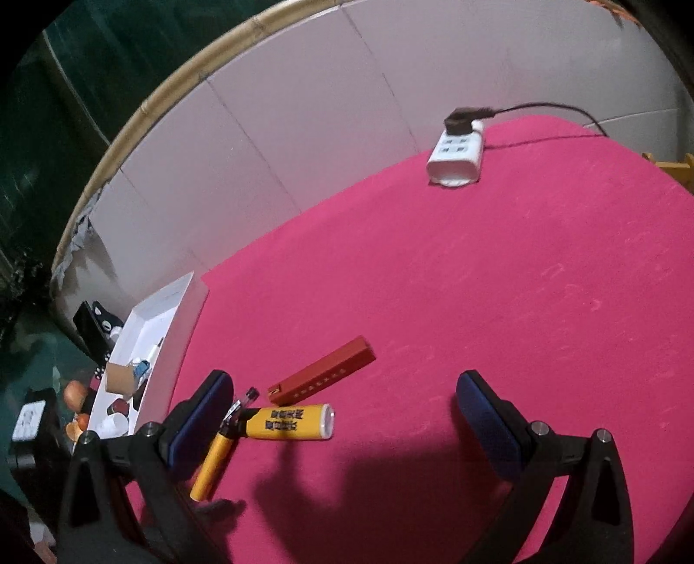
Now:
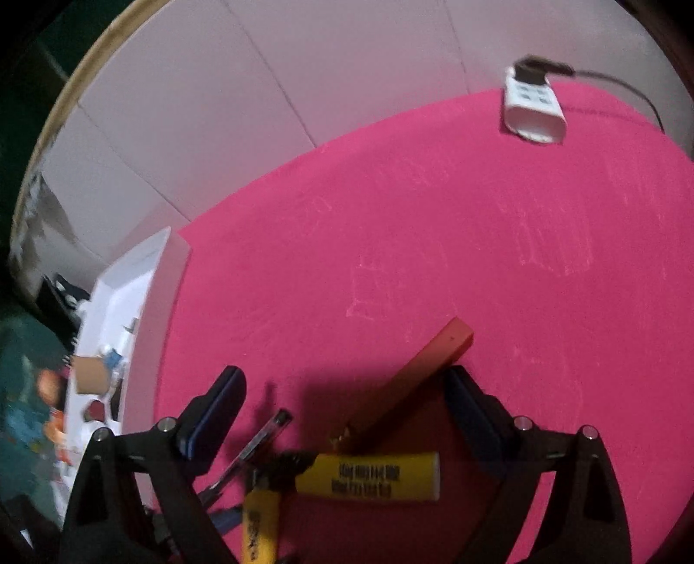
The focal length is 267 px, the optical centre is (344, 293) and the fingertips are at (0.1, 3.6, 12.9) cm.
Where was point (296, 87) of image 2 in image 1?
[281, 167]
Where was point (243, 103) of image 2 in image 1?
[244, 179]
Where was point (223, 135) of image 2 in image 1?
[231, 203]
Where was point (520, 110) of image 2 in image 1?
[435, 164]
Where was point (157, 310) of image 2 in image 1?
[179, 332]
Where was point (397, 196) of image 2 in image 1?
[340, 247]
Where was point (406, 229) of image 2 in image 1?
[340, 271]
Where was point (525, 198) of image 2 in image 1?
[427, 236]
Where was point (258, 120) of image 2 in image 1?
[255, 193]
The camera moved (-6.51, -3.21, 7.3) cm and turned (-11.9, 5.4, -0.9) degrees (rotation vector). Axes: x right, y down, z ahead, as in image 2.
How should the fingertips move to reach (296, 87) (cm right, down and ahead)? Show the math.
In image 1: (281, 167)
Lens distortion: large, but it mostly cancels out here
Corrected for the turn = (281, 167) rotated by (11.9, -5.4, 0.9) degrees = (246, 84)
Shift in x = 246 - 296 = -50 px
Pixels from centre = 246 - 344 = -98 px
Depth = (focal length * move right - pixels from centre * move ahead) / shift = (267 * (-6.51) - (-98) * 7.3) / (-50) = (-1738.17 - (-715.4)) / (-50) = -1022.77 / (-50) = 20.5 cm
Right of the camera: about -4.7 cm
Down from the camera: about -20.5 cm
Offset = (right, down, depth) - fingertips = (-4.7, -20.5, 20.5) - (0.1, 3.6, 12.9) = (-4.8, -24.1, 7.6) cm
Would the fingertips close on that exact spot? no
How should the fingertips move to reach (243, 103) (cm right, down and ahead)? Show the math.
In image 1: (244, 179)
Lens distortion: too large to triangulate
Estimated depth: about 20.6 cm
Right of the camera: about -10.2 cm
Down from the camera: about -19.3 cm
Offset = (right, down, depth) - fingertips = (-10.2, -19.3, 20.6) - (0.1, 3.6, 12.9) = (-10.3, -22.9, 7.7) cm
Would the fingertips close on that exact spot? no
